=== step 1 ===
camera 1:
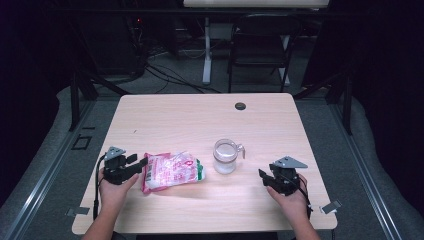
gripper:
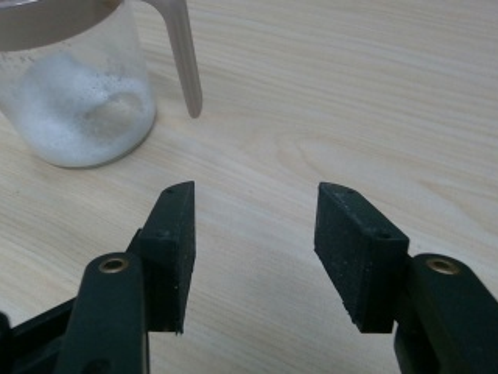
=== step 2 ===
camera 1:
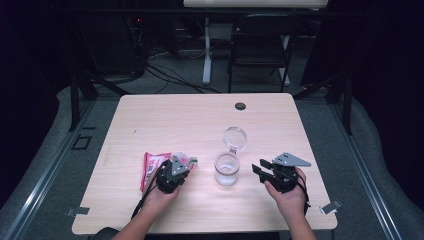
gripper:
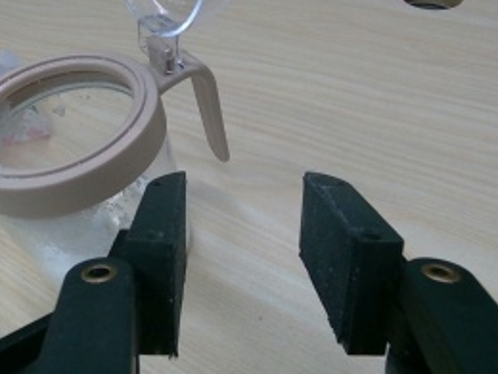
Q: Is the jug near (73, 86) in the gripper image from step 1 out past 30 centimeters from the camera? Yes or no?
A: no
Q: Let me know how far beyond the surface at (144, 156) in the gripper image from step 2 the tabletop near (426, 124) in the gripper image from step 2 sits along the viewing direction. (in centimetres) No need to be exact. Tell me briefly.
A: 13 centimeters.
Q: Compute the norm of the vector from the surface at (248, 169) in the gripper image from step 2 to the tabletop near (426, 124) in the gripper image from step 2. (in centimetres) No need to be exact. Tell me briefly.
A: Roughly 12 centimeters in a straight line.
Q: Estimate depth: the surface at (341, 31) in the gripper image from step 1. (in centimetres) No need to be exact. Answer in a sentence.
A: The depth is 27 centimeters.
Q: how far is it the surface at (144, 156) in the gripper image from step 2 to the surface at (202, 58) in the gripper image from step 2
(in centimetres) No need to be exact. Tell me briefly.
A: Approximately 21 centimeters.
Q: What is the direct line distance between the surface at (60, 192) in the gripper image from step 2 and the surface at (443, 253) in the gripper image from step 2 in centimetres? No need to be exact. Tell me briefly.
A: Somewhere around 18 centimeters.
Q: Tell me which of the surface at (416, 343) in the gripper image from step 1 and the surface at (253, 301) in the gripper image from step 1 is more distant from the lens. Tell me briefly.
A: the surface at (253, 301) in the gripper image from step 1
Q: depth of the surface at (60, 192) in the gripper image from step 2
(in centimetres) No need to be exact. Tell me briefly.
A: Depth: 13 centimeters.
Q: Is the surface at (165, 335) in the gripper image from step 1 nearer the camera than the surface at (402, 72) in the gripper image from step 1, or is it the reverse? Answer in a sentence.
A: The nearer one is the surface at (165, 335) in the gripper image from step 1.
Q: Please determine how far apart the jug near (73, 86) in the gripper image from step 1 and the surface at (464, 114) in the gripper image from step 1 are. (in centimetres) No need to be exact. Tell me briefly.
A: Close to 23 centimeters.
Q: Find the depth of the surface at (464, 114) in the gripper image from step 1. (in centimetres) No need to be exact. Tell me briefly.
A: About 22 centimeters.
